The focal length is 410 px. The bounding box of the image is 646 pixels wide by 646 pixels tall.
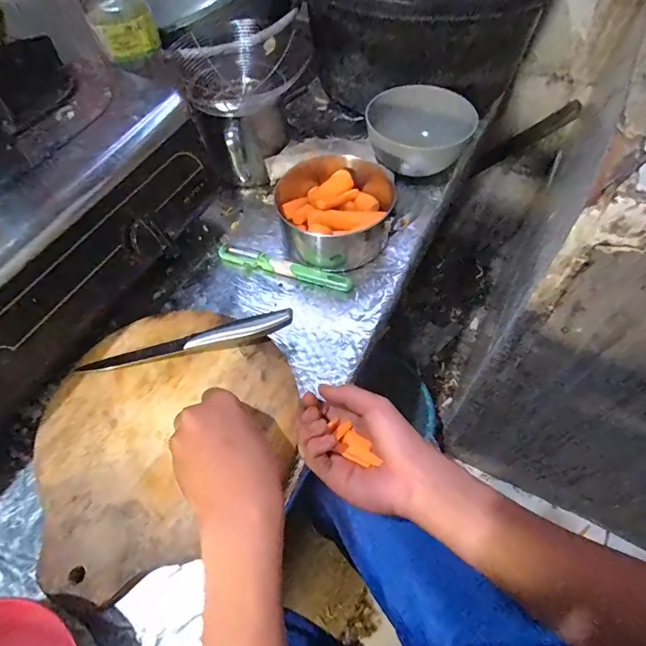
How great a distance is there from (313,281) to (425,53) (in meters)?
0.36

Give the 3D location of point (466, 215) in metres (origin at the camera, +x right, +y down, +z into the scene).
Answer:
(0.423, -0.318, 1.214)

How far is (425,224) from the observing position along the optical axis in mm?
550

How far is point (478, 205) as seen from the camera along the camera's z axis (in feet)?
3.85

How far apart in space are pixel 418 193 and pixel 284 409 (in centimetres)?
36.6

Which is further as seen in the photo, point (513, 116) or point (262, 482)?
point (513, 116)

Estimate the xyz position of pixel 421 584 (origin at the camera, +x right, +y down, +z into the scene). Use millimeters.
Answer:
(91, 241, 380)

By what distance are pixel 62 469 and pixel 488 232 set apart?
1188 millimetres

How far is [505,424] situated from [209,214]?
0.57m

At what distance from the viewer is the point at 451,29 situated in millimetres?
520

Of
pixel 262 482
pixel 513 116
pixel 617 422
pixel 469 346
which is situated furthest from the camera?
pixel 469 346

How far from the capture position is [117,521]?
34.8 centimetres

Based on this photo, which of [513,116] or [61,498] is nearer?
[61,498]

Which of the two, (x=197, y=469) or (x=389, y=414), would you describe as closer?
(x=197, y=469)

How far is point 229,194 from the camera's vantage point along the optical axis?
0.59 m

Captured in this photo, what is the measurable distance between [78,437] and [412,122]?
0.58 metres

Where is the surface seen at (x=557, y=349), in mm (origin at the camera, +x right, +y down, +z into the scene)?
(261, 29, 459)

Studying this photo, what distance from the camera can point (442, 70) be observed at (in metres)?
0.58

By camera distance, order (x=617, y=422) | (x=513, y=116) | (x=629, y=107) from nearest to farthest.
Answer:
(x=629, y=107)
(x=617, y=422)
(x=513, y=116)

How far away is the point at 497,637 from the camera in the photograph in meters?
0.34

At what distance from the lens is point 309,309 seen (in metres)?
0.48

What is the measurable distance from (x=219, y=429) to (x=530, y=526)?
0.764ft

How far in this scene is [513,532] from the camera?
0.29m
